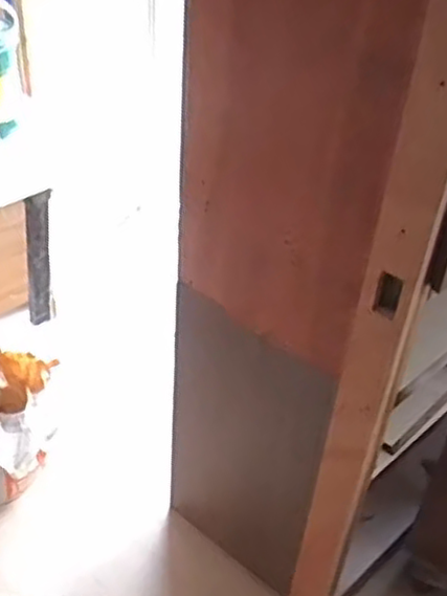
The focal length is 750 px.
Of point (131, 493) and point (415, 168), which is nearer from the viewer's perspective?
point (415, 168)

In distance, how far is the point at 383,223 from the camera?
43.41 inches

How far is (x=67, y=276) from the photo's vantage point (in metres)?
2.29

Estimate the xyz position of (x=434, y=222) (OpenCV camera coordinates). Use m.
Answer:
(0.282, -0.095, 1.052)

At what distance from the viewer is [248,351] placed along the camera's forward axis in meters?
1.47

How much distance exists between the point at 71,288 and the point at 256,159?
47.93 inches

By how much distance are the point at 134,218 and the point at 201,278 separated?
2.756 feet

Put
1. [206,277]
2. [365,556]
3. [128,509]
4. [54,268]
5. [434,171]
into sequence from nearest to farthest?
1. [434,171]
2. [206,277]
3. [365,556]
4. [128,509]
5. [54,268]

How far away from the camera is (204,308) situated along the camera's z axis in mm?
1495

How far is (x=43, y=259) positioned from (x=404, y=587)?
1.18 meters

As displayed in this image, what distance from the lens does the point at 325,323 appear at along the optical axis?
1.30m

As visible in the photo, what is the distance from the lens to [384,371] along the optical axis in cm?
120.2

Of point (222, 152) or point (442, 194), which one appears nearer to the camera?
point (442, 194)

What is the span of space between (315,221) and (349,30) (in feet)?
0.95

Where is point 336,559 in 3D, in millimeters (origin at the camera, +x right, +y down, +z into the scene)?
(241, 556, 1540)

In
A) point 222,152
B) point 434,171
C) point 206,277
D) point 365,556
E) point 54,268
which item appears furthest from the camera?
point 54,268

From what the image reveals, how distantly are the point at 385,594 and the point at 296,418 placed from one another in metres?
0.55

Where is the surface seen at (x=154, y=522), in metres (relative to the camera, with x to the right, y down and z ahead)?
(-0.183, 0.595, 1.916)

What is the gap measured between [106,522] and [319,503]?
64.7cm

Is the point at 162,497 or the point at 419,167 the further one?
the point at 162,497

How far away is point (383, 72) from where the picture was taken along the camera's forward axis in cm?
101.0

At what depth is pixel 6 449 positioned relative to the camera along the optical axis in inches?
69.98

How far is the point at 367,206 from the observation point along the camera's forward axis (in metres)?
1.12
